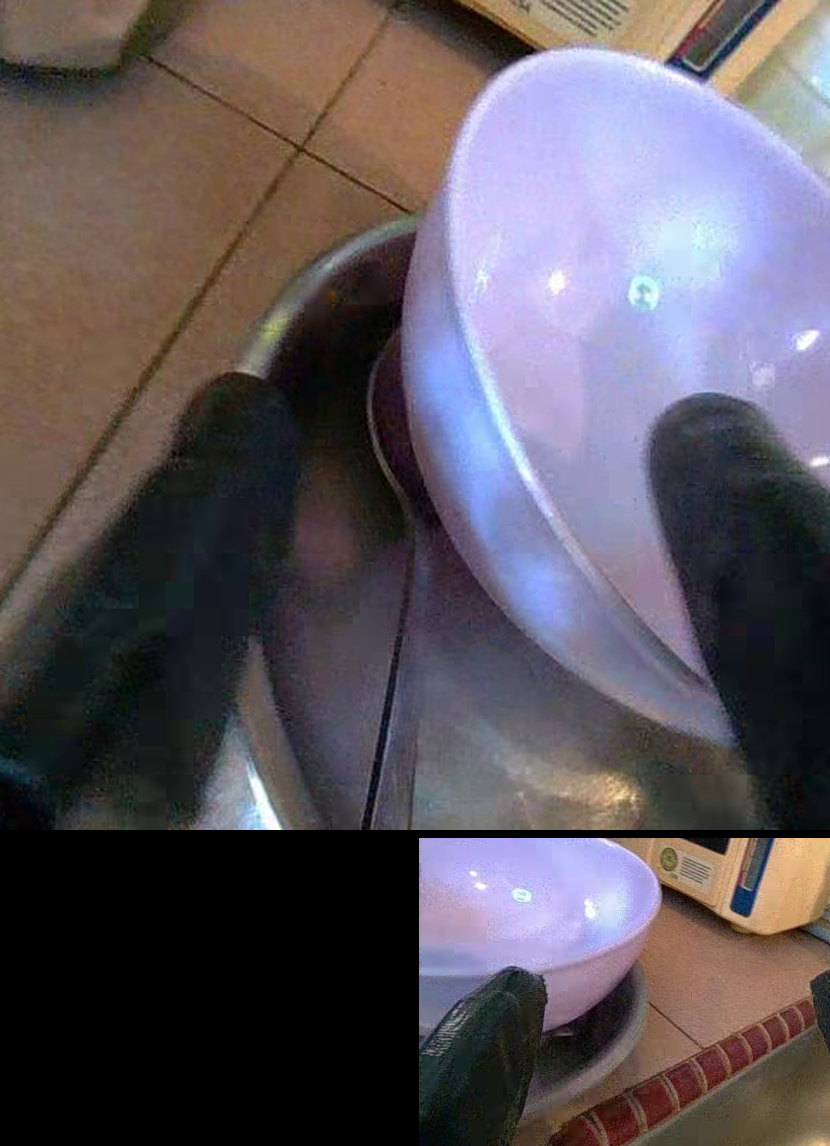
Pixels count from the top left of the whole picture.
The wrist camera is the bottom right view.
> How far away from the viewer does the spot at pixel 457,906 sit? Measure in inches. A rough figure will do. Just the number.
8
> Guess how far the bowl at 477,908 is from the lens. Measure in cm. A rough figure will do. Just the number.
22
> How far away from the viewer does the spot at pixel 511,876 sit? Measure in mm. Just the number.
223
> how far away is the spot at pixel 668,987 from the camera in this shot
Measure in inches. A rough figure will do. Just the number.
10
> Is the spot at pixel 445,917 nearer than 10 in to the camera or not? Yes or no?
Yes.
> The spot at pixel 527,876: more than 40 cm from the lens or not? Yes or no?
No.
